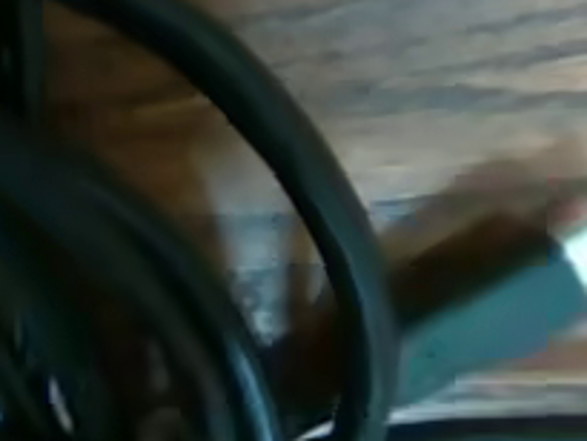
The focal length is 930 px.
Along the viewing direction, how far away is the spot at pixel (24,167)?
A) 19.2 cm
B) 12.8 cm
C) 8.5 cm
D) 28.9 cm
C
Along the viewing direction, how far away is the spot at pixel (459,7)?
A) 9.5 cm
B) 4.5 cm
C) 20.3 cm
A
Along the viewing direction, how far away is the spot at pixel (559,27)?
A) 5.2 cm
B) 18.9 cm
C) 36.1 cm
D) 9.9 cm
D
Along the viewing direction, how far away is the spot at pixel (556,156)?
A) 10.5 cm
B) 4.3 cm
C) 6.7 cm
A
Along the viewing direction, how far away is the spot at pixel (147,405)?
A) 4.9 cm
B) 10.1 cm
B
